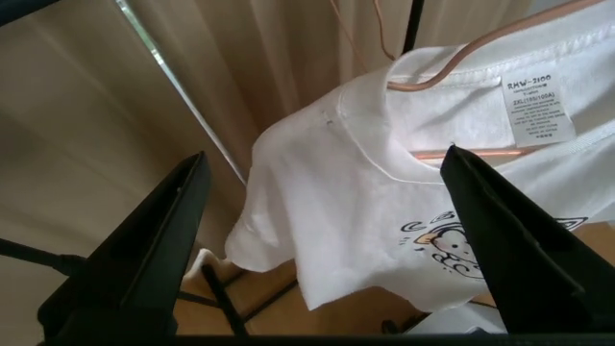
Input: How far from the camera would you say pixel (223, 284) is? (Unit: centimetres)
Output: 128.1 cm
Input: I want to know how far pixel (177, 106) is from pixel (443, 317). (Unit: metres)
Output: 0.934 m
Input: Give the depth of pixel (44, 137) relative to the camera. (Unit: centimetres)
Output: 53.1 cm
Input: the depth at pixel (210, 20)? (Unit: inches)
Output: 22.7 in
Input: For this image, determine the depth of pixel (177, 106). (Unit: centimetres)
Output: 66.1 cm
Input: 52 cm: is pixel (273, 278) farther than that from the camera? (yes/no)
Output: Yes
